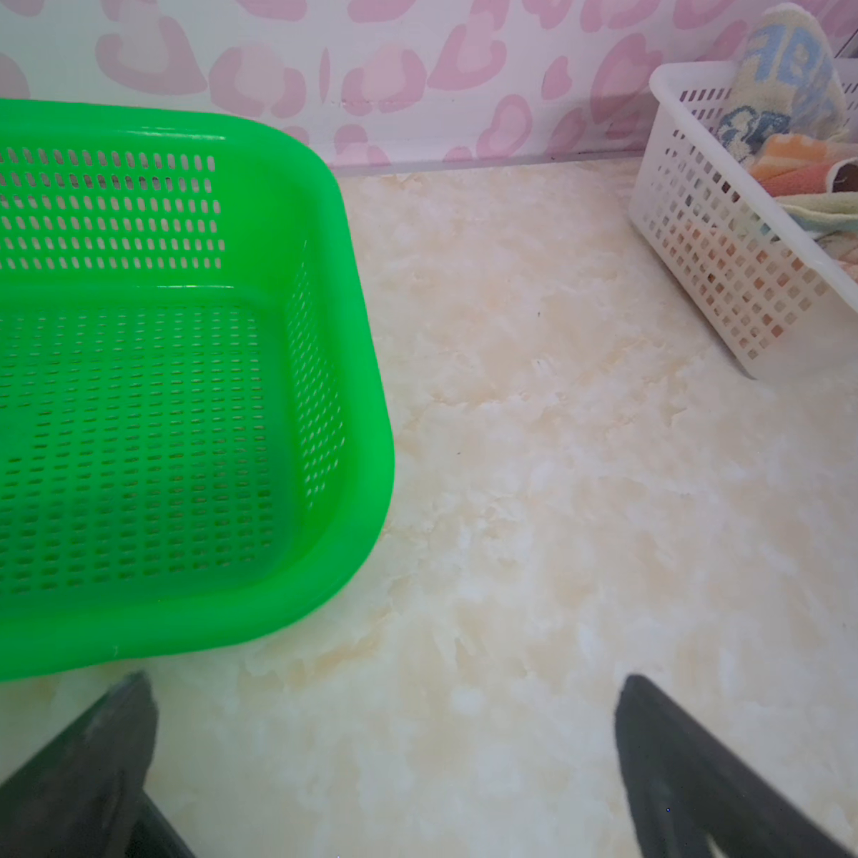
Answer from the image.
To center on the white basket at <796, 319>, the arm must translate right.
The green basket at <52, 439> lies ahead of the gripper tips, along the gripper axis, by 17.5 cm.
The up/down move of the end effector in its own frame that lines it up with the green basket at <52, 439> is 3.6 cm down.
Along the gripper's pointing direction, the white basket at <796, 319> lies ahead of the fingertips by 25.5 cm.
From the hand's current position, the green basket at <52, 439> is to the left.
